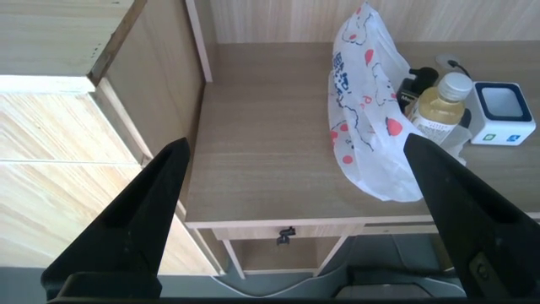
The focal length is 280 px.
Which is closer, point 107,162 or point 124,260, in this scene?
point 124,260

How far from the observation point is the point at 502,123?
49.6cm

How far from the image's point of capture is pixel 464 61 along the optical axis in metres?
0.671

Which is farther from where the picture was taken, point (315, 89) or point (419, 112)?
point (315, 89)

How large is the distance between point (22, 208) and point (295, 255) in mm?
760

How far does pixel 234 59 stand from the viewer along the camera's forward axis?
665 millimetres

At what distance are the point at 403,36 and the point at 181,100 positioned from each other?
0.560m

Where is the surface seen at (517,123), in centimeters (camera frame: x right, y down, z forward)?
(44.0, -6.5, 49.6)

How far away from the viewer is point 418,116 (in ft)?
1.377

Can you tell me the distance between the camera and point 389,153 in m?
0.423

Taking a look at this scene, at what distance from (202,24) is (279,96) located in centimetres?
20.2

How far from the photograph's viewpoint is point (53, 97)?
28.4cm

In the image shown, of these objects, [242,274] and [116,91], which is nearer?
[116,91]

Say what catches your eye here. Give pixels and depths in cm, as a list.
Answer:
- scanner (499, 111): 50.7 cm
- bag (364, 110): 44.5 cm
- drink bottle (440, 107): 39.6 cm

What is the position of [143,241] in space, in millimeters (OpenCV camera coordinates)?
(-39, 26, 90)

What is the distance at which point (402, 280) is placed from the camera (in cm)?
106.0

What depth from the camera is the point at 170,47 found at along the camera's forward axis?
441 millimetres

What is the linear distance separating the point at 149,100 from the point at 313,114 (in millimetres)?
315
